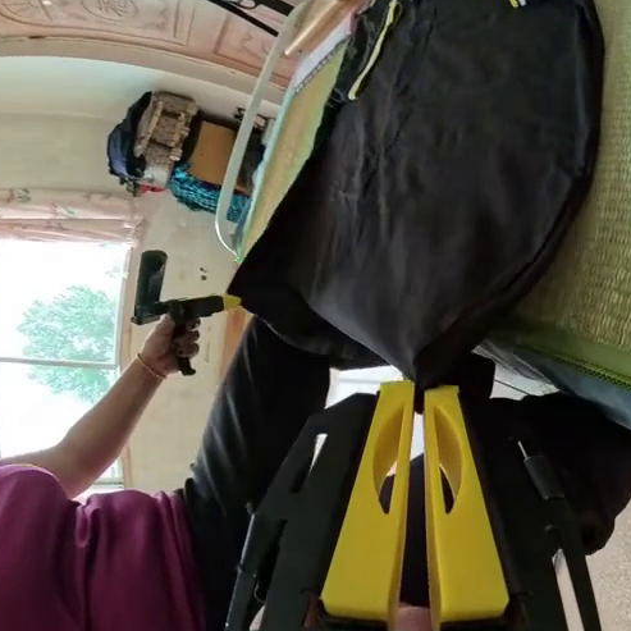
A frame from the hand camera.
Prompt: Does the spot at <141, 149> appear deeper in the image than the spot at <558, 248>? (Y/N)
Response: Y

Prompt: What's the depth of the spot at <442, 232> in this frame in centimetres?
Response: 29.9 cm

Prompt: Next: the spot at <602, 214> or the spot at <119, 274>, which is closer to the camera?
Response: the spot at <602, 214>

Prompt: Determine the distance from the spot at <602, 214> to the spot at <141, 149>. Measure in centimetres.
Response: 241.3 cm

Prompt: Report the depth value at the spot at <613, 101>. Measure in centimetres.
Response: 17.8 cm

